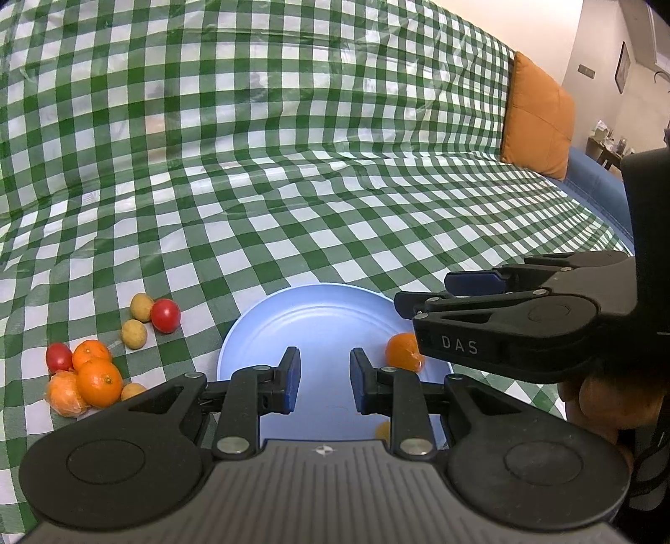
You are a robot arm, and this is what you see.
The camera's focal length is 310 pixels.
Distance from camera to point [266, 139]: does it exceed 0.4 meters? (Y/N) Y
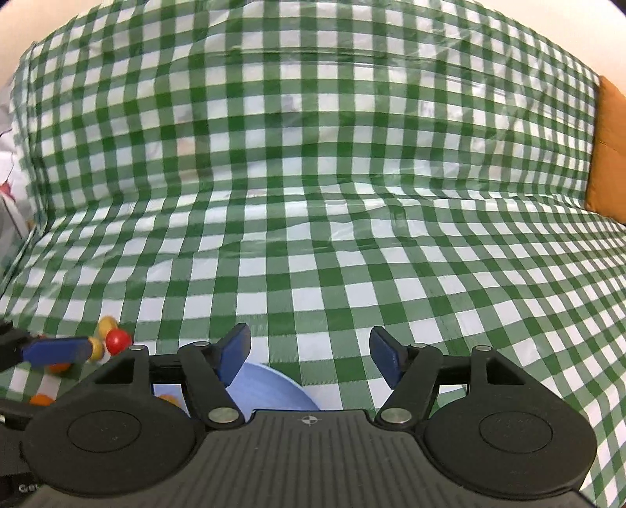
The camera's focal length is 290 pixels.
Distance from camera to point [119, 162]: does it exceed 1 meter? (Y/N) N
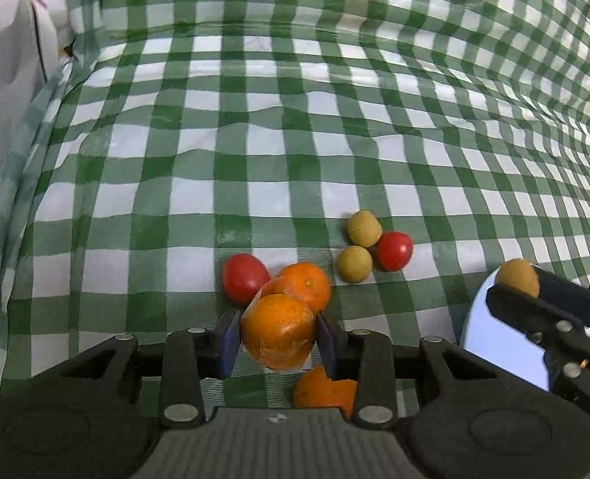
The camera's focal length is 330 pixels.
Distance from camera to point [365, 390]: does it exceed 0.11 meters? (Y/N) N
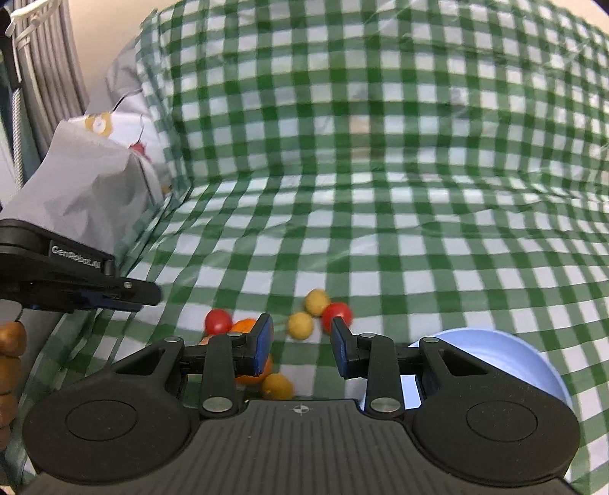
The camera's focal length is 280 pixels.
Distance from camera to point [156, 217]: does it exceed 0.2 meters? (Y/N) Y
